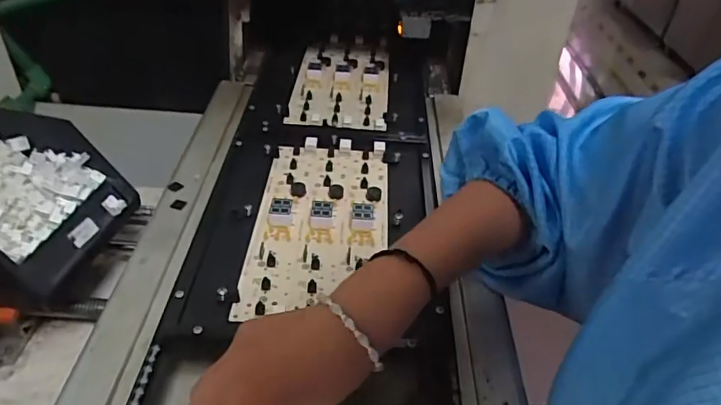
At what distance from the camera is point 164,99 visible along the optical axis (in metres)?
0.868

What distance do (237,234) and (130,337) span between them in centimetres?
14.0

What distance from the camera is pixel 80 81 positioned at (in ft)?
2.738

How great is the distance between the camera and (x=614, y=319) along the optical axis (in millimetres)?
302

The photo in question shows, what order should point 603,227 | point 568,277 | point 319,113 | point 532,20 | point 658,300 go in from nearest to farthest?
1. point 658,300
2. point 603,227
3. point 568,277
4. point 319,113
5. point 532,20

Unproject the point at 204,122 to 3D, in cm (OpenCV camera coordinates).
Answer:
(-19.2, -9.8, 64.9)

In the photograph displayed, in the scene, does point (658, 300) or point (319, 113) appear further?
point (319, 113)

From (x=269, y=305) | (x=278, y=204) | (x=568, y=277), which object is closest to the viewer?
(x=568, y=277)

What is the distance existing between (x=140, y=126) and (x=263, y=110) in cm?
26.7

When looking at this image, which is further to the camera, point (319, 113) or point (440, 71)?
point (440, 71)

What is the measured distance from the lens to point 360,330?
313mm

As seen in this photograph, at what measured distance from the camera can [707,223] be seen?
0.261 m

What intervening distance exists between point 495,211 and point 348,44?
20.89 inches

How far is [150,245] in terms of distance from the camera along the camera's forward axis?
18.87 inches

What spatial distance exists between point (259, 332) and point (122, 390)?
139 millimetres

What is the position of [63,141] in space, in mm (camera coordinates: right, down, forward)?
(-294, -60, 521)

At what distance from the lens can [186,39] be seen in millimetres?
763

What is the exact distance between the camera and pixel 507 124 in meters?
0.395

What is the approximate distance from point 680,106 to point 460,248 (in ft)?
0.545

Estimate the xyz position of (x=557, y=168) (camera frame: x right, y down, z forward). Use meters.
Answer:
(0.142, -0.024, 0.379)

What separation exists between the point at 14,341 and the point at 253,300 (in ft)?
0.868

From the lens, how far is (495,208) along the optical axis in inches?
15.57

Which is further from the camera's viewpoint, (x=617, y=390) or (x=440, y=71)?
(x=440, y=71)
